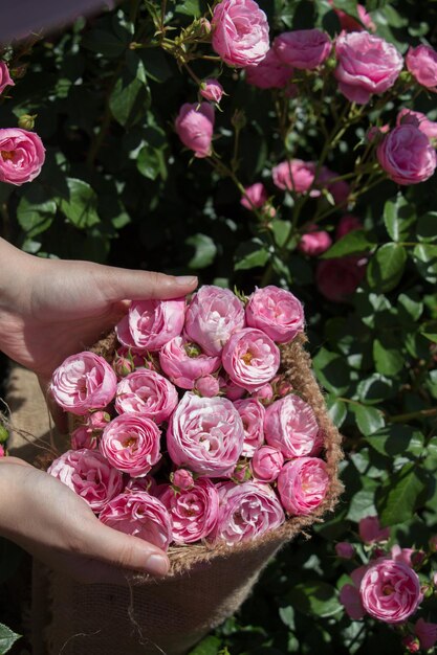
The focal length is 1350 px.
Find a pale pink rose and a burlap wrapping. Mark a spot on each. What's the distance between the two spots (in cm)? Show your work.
Pale pink rose: at (205, 435), depth ≈ 78.8 cm
Burlap wrapping: at (187, 581), depth ≈ 83.6 cm
Gap across the image ≈ 9.5 cm
Depth gap = 83.6 − 78.8 = 4.8 cm
Total distance = √(gap across the image² + depth gap²) = √(9.5² + 4.8²) = 10.6 cm
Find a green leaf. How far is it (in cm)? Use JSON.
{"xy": [387, 267], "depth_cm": 99.5}
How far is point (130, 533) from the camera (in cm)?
79.3
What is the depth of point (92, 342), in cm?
88.9
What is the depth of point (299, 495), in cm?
80.4
